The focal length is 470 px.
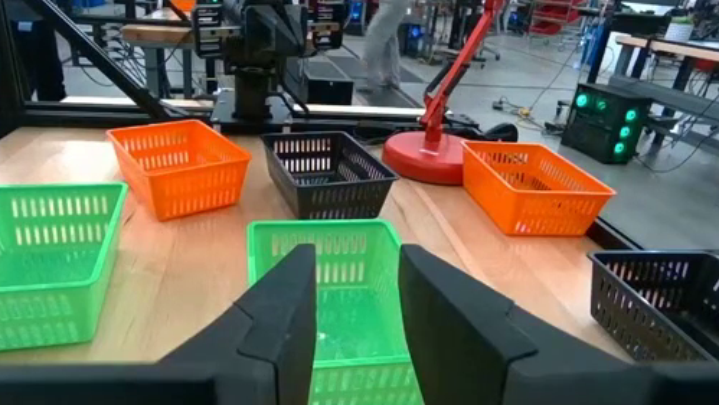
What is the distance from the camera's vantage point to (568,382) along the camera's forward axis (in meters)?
0.050

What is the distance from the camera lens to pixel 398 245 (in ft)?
1.149

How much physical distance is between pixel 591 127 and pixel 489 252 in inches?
116.01

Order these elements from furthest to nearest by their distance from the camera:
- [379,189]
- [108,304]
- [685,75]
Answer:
[685,75] > [379,189] > [108,304]

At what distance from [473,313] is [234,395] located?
1.76 inches

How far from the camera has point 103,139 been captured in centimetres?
63.8

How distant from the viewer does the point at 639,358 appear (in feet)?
1.126

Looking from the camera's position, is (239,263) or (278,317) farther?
(239,263)

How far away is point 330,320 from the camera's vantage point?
13.80 inches

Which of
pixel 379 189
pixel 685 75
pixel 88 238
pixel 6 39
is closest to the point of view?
pixel 88 238

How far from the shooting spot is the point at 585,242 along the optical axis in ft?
1.648

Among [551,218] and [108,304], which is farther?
[551,218]

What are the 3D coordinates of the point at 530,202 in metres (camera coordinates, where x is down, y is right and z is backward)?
(0.000, 0.171, -0.483)

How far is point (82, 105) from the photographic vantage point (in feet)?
2.290

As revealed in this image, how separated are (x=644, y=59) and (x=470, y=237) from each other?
3.257 meters

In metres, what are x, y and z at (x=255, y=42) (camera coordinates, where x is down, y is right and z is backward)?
(-0.185, -0.121, -0.526)

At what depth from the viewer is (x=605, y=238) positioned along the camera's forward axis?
0.495 m

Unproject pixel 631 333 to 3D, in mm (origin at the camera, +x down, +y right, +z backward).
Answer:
(93, 192, -346)

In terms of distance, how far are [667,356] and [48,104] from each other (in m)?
0.817

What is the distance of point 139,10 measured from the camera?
2065 mm

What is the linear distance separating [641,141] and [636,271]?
3448 millimetres

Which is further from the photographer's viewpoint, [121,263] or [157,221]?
[157,221]

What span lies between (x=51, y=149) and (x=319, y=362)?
0.540 metres
